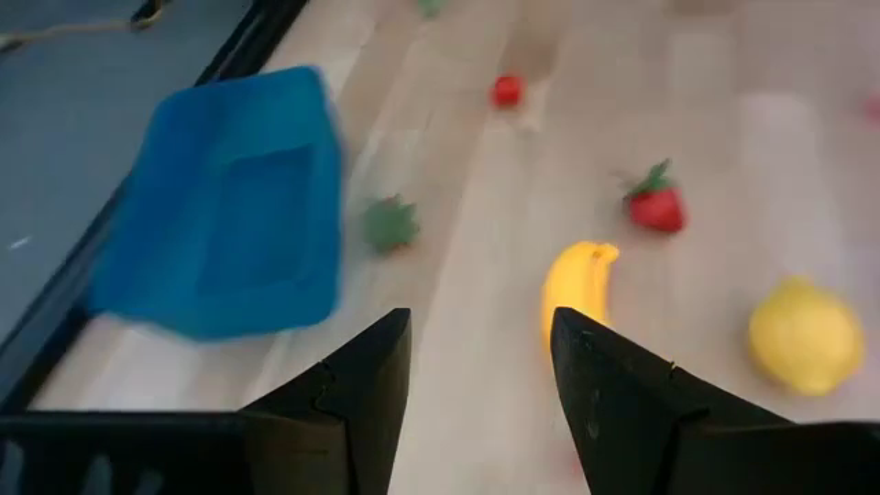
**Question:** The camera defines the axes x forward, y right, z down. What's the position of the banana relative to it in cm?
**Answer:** (23.9, 7.1, 1.6)

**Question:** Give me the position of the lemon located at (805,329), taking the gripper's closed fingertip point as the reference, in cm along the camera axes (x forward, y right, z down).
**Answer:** (9.3, 15.6, 1.7)

